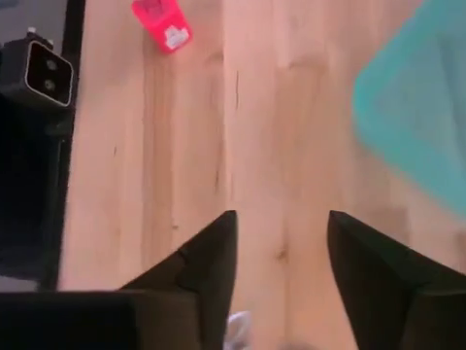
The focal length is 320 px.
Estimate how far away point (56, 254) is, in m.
0.265
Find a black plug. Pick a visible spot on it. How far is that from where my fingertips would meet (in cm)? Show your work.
Where the fingertips would meet: pixel (288, 227), depth ≈ 10.9 cm
Black plug: pixel (37, 72), depth ≈ 25.4 cm
Forward = object depth − fingertip depth = 25.4 − 10.9 = 14.5 cm
Right of the fingertips ≈ -18.8 cm
Down from the fingertips ≈ -10.0 cm
Total distance = √(forward² + right² + down²) = √(14.5² + (-18.8)² + (-10.0)²) = 25.8 cm
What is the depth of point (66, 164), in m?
0.282
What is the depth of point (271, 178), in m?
0.252
